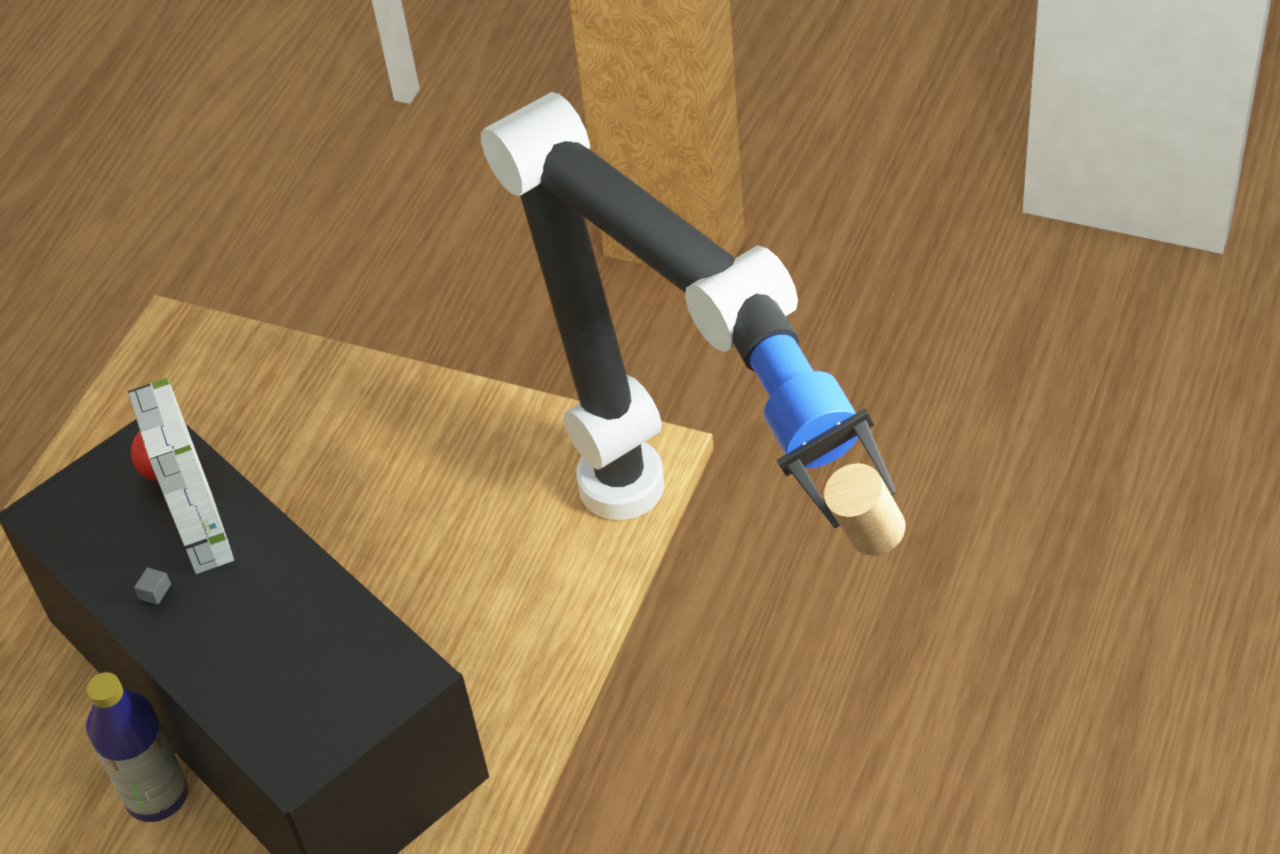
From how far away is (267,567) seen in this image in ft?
6.805

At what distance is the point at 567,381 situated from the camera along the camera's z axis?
11.030 feet

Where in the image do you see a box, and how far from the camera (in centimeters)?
(180, 475), 197.1 centimeters

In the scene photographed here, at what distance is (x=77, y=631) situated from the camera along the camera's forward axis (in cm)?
218.0

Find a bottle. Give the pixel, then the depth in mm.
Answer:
[134, 750], 2019 mm

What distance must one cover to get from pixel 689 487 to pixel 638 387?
0.161 metres

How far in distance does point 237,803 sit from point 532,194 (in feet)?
2.102

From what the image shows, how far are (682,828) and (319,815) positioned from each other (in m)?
0.989

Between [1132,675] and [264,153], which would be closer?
[1132,675]

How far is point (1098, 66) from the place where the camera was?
3.228 meters

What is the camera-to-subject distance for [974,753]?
113.38 inches

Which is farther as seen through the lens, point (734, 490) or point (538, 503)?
point (734, 490)

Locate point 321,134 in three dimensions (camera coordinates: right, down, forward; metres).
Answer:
(-0.555, -0.510, 3.777)

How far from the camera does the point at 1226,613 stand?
2.989 metres

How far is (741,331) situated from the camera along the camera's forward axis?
1934mm

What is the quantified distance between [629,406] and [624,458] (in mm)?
65

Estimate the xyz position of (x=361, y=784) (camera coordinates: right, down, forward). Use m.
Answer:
(-0.251, 0.322, 1.955)

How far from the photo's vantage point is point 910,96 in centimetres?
371.5

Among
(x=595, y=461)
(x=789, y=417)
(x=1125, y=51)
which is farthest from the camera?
(x=1125, y=51)
